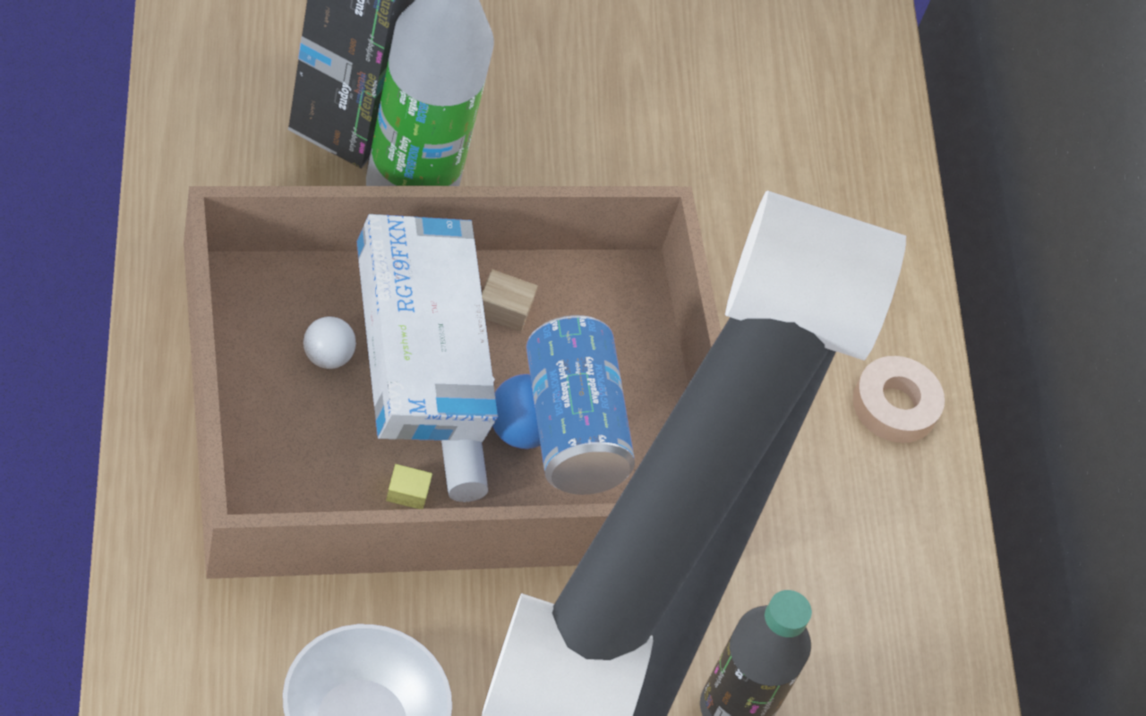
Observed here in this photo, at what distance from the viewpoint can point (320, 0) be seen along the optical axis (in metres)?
1.892

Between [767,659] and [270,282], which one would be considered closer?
[767,659]

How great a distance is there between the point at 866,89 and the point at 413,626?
0.685 metres

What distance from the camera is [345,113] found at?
6.493 ft

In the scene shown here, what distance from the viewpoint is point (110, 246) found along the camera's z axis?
2.716 m

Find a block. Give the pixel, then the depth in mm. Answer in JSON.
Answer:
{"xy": [508, 300], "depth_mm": 1944}

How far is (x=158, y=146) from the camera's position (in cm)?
199.8

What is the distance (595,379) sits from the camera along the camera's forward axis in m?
1.805

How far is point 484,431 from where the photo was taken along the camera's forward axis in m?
1.853

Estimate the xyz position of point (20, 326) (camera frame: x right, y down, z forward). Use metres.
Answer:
(-0.591, -0.034, 2.638)

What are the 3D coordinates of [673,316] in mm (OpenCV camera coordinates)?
(82, -34, 1997)

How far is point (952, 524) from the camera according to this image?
6.364 ft

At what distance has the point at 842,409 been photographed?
1981 mm

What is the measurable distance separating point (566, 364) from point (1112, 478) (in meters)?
0.433

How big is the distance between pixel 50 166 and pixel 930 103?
3.286ft

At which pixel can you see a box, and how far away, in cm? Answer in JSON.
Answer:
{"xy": [425, 329], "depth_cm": 185.4}

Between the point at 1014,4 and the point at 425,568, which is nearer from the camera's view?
the point at 425,568

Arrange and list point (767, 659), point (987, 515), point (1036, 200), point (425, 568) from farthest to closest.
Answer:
1. point (1036, 200)
2. point (987, 515)
3. point (425, 568)
4. point (767, 659)

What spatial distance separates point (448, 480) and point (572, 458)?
120mm
